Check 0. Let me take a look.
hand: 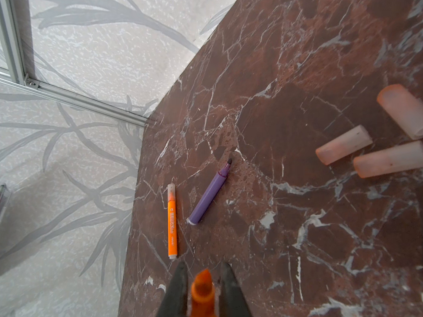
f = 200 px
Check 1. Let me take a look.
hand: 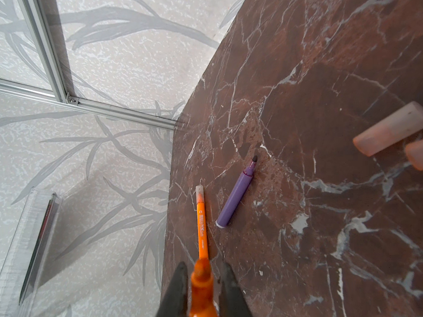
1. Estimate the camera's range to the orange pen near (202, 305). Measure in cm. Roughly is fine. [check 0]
7 cm.
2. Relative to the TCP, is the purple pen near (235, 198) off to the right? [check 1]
Yes.
